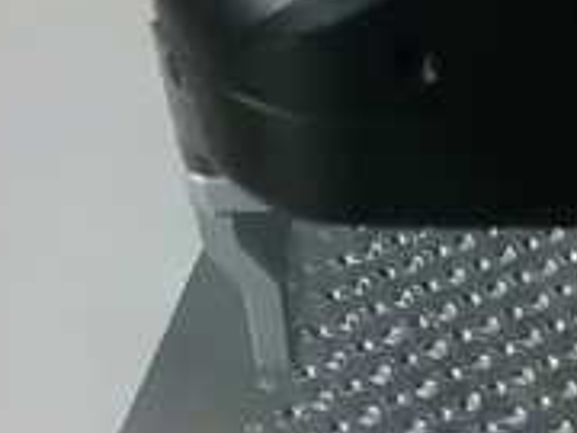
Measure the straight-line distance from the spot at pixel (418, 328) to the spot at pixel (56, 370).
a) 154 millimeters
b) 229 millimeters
a
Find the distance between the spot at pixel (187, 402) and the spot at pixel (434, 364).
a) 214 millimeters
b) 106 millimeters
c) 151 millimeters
b
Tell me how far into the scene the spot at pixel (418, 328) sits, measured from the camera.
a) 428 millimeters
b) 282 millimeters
a
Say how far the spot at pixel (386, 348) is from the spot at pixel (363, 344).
10 millimeters.
